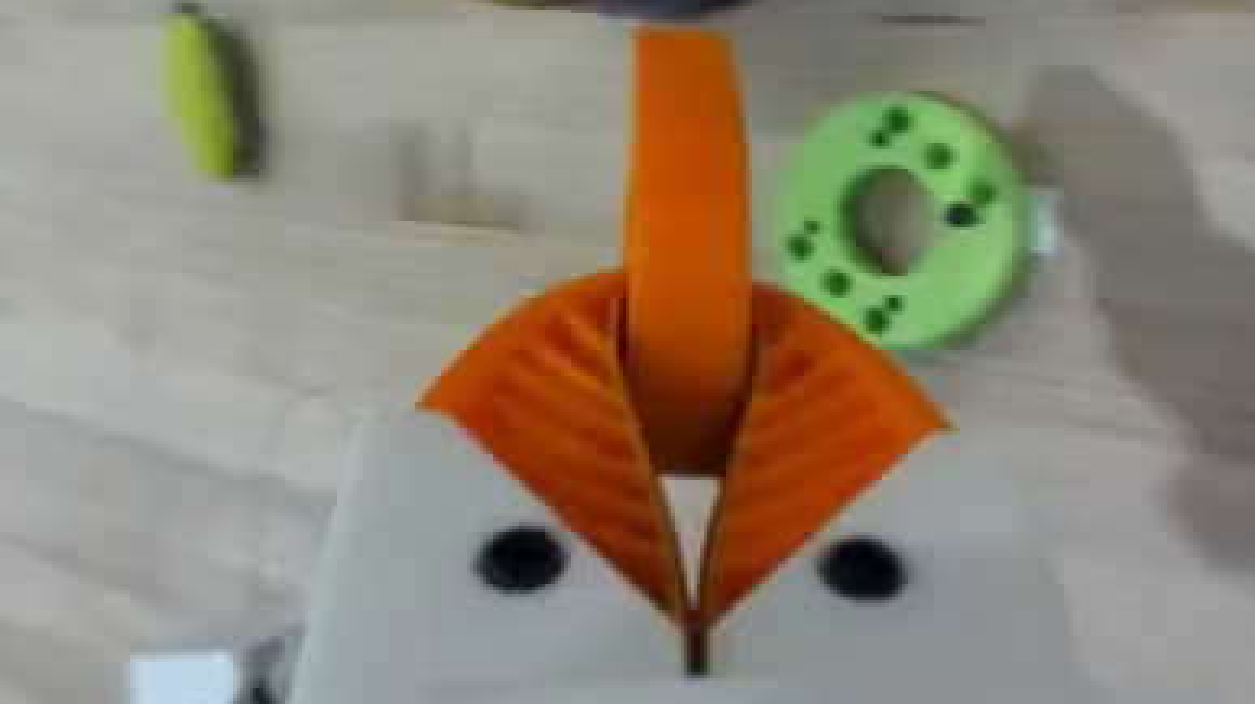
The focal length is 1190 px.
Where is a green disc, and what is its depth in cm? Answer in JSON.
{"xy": [890, 131], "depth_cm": 41.1}
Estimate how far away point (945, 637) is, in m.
0.109
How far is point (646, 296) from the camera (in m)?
0.158
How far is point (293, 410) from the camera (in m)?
0.593
